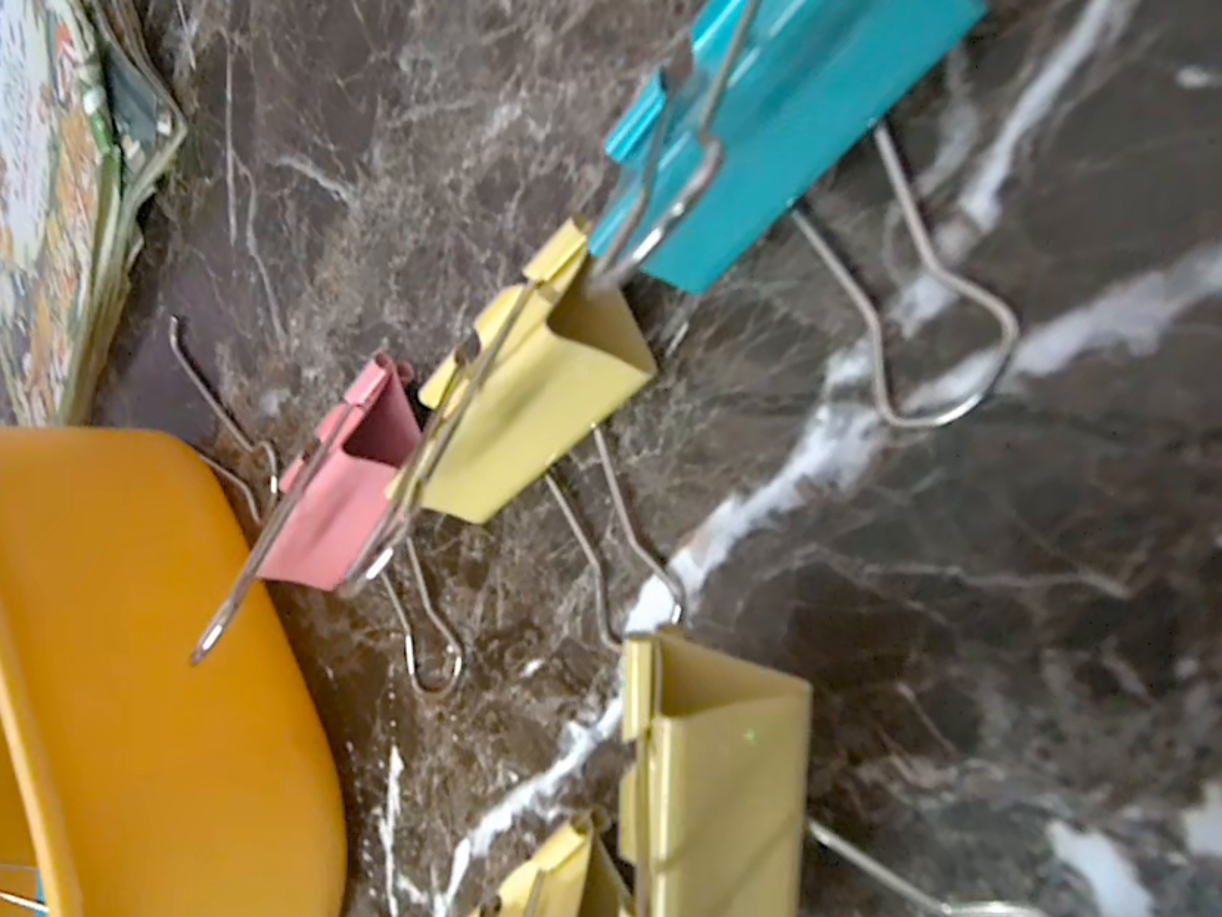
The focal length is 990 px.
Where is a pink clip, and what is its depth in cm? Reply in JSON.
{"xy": [330, 524], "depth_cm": 19.9}
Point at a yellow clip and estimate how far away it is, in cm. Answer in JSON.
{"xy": [712, 715], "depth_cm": 11.7}
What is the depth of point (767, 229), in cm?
13.7
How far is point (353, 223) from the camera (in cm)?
21.2
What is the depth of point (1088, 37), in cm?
10.6
